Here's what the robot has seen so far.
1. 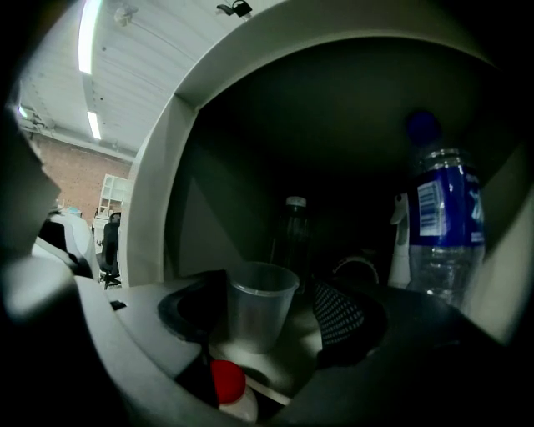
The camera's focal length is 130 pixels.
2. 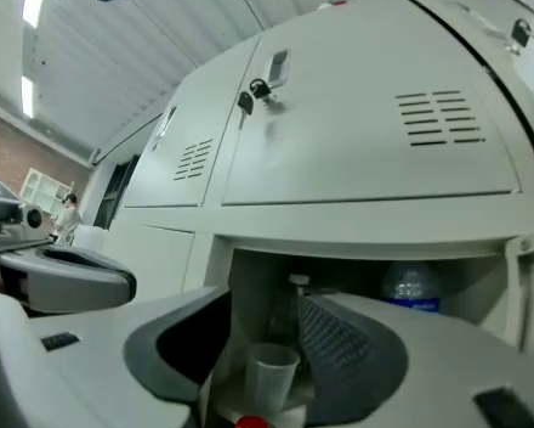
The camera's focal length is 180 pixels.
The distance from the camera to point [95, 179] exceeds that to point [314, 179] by 243.7 centimeters.
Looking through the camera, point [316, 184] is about 14.4 centimeters away.
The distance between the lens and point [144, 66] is 124.7 centimeters.
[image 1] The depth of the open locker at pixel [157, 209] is 6.7 centimeters.
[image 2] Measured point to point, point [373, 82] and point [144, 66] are 213.5 centimeters apart.
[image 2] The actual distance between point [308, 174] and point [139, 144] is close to 299.5 centimeters.
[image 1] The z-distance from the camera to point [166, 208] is 7.1 centimeters.
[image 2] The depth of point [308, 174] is 15.0 centimeters.
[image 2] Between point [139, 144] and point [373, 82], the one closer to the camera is point [373, 82].
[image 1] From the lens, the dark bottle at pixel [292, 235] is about 21.4 centimeters away.
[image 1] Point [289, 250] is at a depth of 21.1 centimeters.
